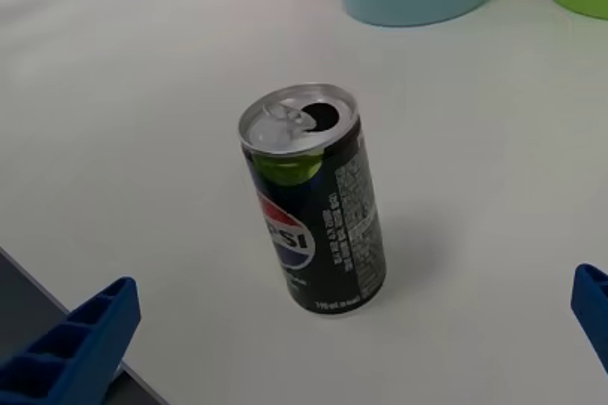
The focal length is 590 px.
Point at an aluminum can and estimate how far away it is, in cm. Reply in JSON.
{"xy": [312, 199], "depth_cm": 24.3}
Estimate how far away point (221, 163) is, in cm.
40.5
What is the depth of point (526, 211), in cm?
32.5
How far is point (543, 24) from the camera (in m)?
0.503
